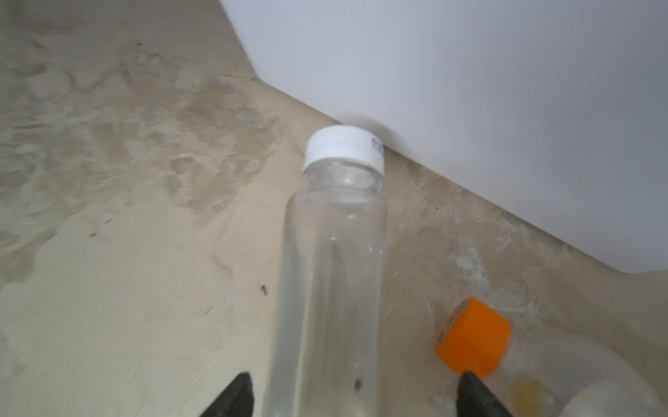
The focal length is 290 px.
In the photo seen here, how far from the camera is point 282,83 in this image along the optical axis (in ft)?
0.644

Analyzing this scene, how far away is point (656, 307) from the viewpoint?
14.2cm

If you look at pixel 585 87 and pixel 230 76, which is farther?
pixel 230 76

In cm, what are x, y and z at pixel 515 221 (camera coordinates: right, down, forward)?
(10.7, 0.7, 16.4)

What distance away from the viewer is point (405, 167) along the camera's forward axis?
182mm

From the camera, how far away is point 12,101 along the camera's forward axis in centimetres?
22.8

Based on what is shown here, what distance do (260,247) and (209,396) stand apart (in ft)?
0.252

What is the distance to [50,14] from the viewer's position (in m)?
0.252

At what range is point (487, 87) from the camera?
0.104 metres

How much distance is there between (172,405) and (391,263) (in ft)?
0.442

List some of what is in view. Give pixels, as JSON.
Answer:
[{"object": "white-capped bottle", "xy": [332, 283]}]

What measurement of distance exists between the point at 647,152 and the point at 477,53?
62 millimetres

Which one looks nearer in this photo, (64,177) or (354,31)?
(354,31)

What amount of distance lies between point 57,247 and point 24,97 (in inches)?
4.48

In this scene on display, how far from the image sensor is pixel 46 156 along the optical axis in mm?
211

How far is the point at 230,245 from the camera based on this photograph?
0.585 feet

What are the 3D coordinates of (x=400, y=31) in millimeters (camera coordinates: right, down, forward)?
(24, -59, 107)

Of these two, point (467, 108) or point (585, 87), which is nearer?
point (585, 87)
